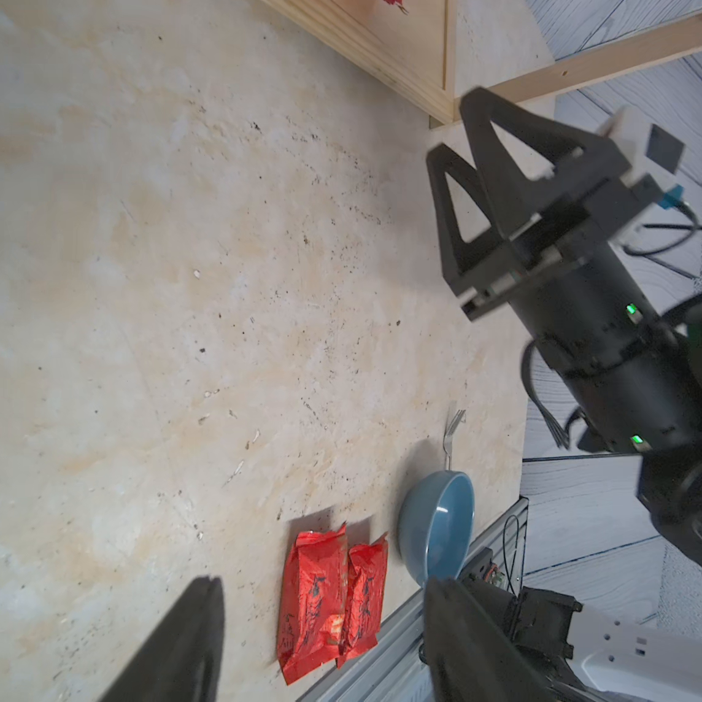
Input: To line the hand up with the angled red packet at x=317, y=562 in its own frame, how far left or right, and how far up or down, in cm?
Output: 0.4 centimeters right, 17.3 centimeters down.
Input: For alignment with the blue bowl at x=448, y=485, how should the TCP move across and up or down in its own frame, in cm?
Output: 13.3 centimeters right, 20.0 centimeters down.
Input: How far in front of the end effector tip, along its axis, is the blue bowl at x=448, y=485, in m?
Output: Approximately 0.244 meters.
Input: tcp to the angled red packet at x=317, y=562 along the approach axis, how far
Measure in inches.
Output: Approximately 5.6 inches.
